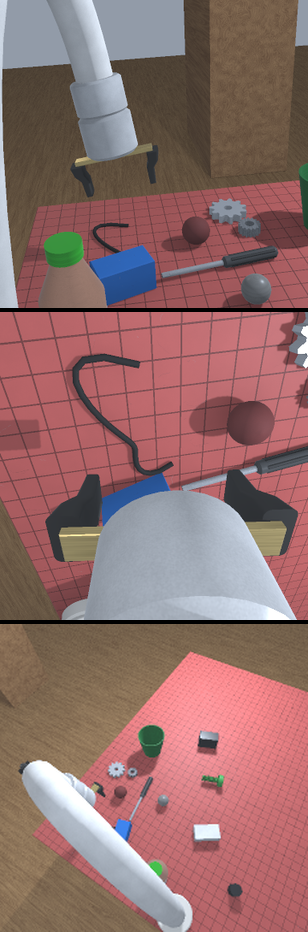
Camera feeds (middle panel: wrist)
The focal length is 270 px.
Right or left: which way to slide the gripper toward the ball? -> right
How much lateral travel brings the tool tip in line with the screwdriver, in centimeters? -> right 12.5
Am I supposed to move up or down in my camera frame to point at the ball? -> up
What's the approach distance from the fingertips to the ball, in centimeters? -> 7.3
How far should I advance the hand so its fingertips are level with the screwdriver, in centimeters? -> 10.9
